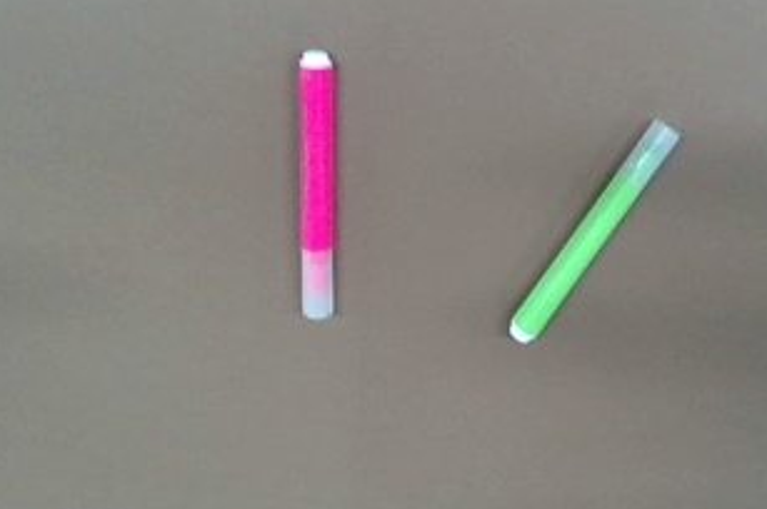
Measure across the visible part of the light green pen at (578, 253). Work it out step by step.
Real size ≈ 13.1 cm
Opposite edges: (517, 338), (669, 127)
Size in the image = √((669 - 517)² + (338 - 127)²) = 260 px
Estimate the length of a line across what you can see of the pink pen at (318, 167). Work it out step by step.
Real size ≈ 13.3 cm
Opposite edges: (318, 51), (318, 318)
Size in the image = 318 - 51 = 267 px
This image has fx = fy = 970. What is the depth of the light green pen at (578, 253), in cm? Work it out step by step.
Distance = focal length × real size / size in the image = 970 × 13.1 / 260 = 48.9 cm
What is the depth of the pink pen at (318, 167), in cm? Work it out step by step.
Distance = focal length × real size / size in the image = 970 × 13.3 / 267 = 48.3 cm
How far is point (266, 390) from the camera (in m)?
0.506
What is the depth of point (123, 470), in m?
0.513
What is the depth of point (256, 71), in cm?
46.3
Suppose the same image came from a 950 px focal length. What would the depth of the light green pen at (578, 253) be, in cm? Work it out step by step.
Distance = focal length × real size / size in the image = 950 × 13.1 / 260 = 47.9 cm
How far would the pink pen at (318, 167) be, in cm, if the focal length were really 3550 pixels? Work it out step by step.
Distance = focal length × real size / size in the image = 3550 × 13.3 / 267 = 176.8 cm
